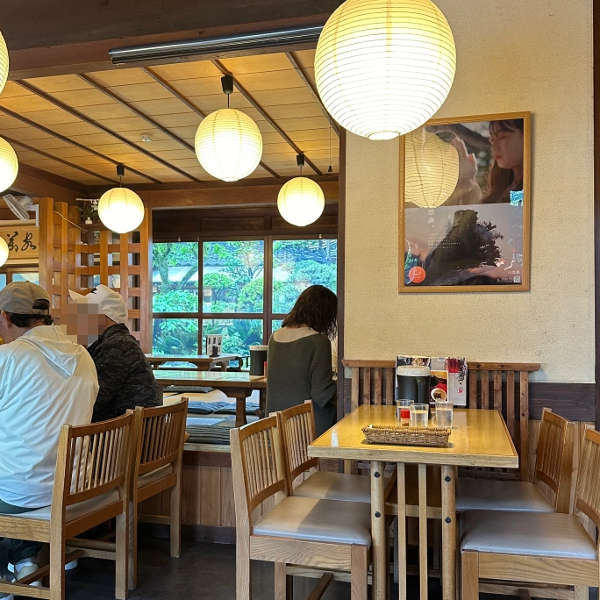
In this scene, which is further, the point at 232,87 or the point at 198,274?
the point at 198,274

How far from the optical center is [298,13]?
3.51m

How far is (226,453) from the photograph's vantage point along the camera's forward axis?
3.58 metres

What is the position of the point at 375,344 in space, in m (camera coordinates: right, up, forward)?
(0.39, -0.23, 3.32)

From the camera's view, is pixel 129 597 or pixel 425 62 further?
pixel 129 597

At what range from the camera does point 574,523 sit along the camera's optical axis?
2.24m

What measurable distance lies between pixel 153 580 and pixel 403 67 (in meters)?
2.50

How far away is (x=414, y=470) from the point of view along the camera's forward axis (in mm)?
2936

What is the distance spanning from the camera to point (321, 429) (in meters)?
3.53

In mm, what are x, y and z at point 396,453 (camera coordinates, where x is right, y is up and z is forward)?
(297, -477, 1992)

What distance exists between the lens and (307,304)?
3.56 metres

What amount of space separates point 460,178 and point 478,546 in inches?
71.0

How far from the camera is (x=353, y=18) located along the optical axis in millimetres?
2237

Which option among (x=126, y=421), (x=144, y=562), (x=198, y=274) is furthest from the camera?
(x=198, y=274)

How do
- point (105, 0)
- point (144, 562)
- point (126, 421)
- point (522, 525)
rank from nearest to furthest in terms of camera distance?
point (522, 525) → point (126, 421) → point (144, 562) → point (105, 0)

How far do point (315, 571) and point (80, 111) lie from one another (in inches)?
160

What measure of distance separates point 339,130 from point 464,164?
0.72m

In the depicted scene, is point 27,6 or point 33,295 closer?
point 33,295

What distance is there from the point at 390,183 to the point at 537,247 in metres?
0.78

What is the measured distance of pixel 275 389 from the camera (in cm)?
351

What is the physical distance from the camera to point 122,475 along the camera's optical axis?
2.80 meters

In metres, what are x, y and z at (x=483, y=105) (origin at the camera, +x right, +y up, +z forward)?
(0.90, 0.95, 3.21)

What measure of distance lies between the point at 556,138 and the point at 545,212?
359 mm
